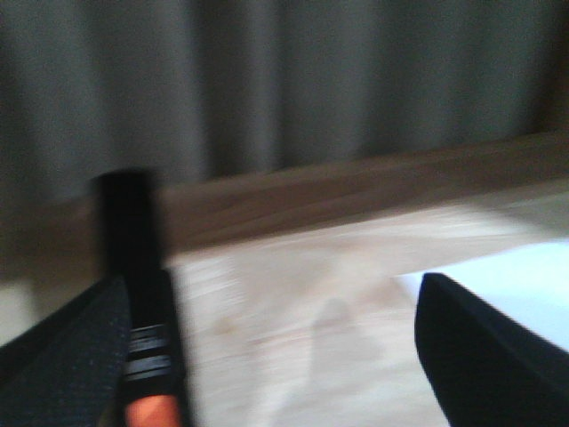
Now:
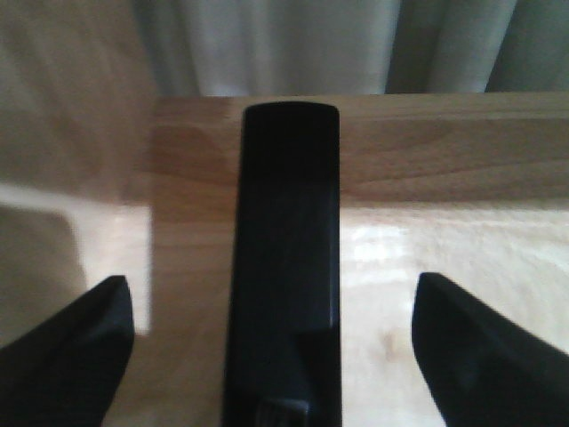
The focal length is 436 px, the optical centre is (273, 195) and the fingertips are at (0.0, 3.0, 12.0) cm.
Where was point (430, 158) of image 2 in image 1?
[233, 216]
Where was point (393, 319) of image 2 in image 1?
[224, 311]
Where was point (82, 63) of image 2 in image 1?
out of view
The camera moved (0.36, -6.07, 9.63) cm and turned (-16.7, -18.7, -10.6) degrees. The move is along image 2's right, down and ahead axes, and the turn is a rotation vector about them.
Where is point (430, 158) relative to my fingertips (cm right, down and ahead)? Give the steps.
Match in image 1: (233, 216)
Lens distortion: small
Without the rotation = (233, 216) rotated by (16.7, 18.7, 10.6) degrees = (388, 91)
Disparity in y = 91 − 158 = -67 px
Pixels from centre = 91 − 195 = -104 px
Depth = (focal length × move down − pixels from centre × move ahead) ÷ disparity = (436 × (-6.07) − (-104) × 9.63) ÷ (-67) = (-2646.52 − (-1001.52)) ÷ (-67) = -1645 ÷ (-67) = 24.6 cm
Right of the camera = (x − centre x) × depth ÷ focal length = (430 − 273) × 24.6 ÷ 436 = 8.9 cm
Down from the camera = (y − centre y) × depth ÷ focal length = (158 − 195) × 24.6 ÷ 436 = -2.1 cm
Offset = (right, down, depth) − fingertips = (8.9, -2.1, 24.6) − (0.0, 3.0, 12.0) = (8.9, -5.1, 12.6) cm
Between the fingers? no
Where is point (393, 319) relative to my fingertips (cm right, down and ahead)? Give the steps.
Match in image 1: (224, 311)
Lens distortion: small
Without the rotation = (224, 311) rotated by (16.7, 18.7, 10.6) degrees = (359, 184)
Disparity in y = 184 − 319 = -135 px
Pixels from centre = 184 − 195 = -11 px
Depth = (focal length × move down − pixels from centre × move ahead) ÷ disparity = (436 × (-6.07) − (-11) × 9.63) ÷ (-135) = (-2646.52 − (-105.93)) ÷ (-135) = -2540.59 ÷ (-135) = 18.8 cm
Right of the camera = (x − centre x) × depth ÷ focal length = (393 − 273) × 18.8 ÷ 436 = 5.2 cm
Down from the camera = (y − centre y) × depth ÷ focal length = (319 − 195) × 18.8 ÷ 436 = 5.3 cm
Offset = (right, down, depth) − fingertips = (5.2, 5.3, 18.8) − (0.0, 3.0, 12.0) = (5.2, 2.3, 6.8) cm
Between the fingers? no
